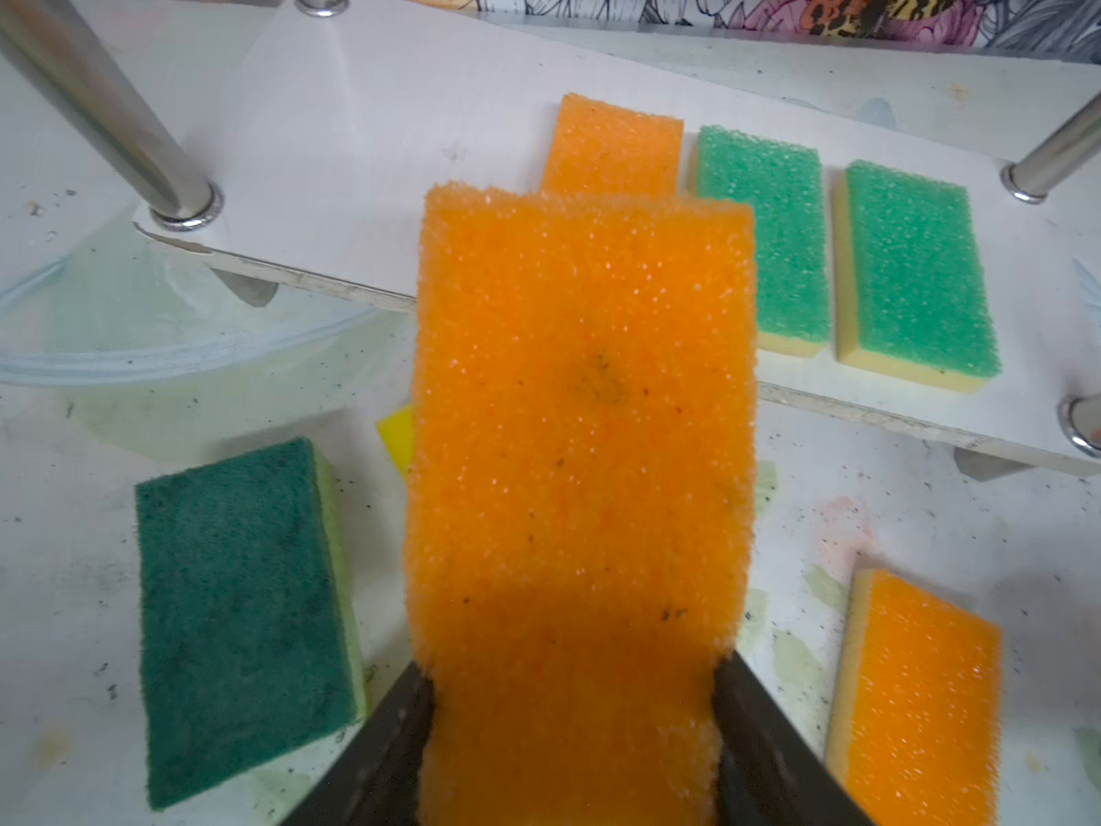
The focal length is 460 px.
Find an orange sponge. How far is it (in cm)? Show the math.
Position in the image: (583, 503)
Edge pixels: (409, 503), (751, 521)
Size in the image = sqrt((751 - 409)^2 + (521 - 503)^2) = 342 px
Actual size: about 5.9 cm
Distance = focal length * actual size / size in the image = 460 * 5.9 / 342 = 7.9 cm
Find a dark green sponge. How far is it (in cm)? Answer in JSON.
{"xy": [252, 683], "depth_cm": 17.7}
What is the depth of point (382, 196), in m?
0.233
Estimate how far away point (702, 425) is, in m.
0.082
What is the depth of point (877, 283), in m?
0.228
